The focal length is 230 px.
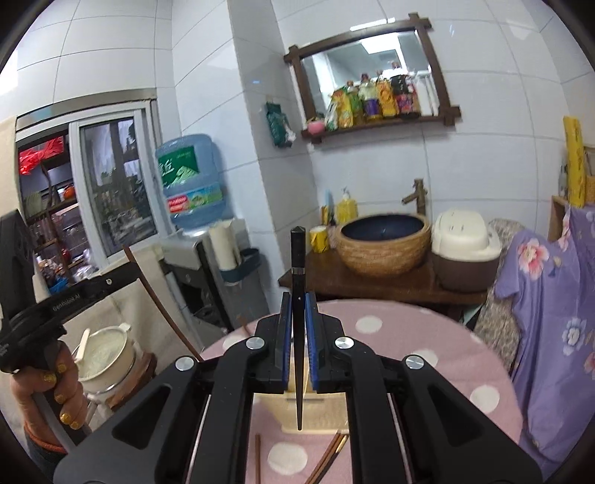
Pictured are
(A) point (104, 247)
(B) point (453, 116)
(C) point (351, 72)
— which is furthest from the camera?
(C) point (351, 72)

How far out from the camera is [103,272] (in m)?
0.719

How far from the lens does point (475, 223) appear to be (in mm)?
537

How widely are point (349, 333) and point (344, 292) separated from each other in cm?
23.0

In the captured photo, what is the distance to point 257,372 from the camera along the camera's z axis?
7.0 centimetres

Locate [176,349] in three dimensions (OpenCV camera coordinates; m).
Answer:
(-0.643, 0.572, 0.987)

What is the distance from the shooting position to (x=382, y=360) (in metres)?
0.072

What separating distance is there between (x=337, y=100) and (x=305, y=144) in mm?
304

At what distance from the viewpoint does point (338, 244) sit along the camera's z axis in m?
0.817

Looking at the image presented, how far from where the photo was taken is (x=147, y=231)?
0.960m

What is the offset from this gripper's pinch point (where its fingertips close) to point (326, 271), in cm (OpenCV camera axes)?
(11.3, 8.8, 77.3)

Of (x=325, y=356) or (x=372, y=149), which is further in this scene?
(x=372, y=149)

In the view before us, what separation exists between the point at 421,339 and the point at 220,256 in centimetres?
70.8

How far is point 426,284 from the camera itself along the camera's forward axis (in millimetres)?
647

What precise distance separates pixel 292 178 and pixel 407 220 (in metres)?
0.547

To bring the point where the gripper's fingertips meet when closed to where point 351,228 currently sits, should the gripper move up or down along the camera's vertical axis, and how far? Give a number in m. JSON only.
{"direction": "up", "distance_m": 0.089}

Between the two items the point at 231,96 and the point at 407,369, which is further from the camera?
the point at 231,96

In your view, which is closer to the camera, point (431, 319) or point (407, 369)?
point (407, 369)

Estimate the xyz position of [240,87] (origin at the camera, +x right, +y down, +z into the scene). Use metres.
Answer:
(-0.227, -0.606, 0.740)

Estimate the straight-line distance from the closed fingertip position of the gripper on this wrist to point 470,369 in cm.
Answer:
46.7

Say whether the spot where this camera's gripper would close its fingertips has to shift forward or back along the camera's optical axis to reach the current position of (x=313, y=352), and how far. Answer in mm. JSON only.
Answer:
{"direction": "back", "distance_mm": 50}

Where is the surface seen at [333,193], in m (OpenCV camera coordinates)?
(0.183, -0.245, 1.161)

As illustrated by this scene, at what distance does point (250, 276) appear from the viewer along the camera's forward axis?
40.38 inches

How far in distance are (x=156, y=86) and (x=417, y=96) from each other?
126.6 centimetres

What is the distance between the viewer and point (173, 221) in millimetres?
883

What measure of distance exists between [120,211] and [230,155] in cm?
61.6

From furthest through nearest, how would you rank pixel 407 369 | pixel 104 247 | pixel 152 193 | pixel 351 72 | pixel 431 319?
pixel 152 193, pixel 351 72, pixel 104 247, pixel 431 319, pixel 407 369
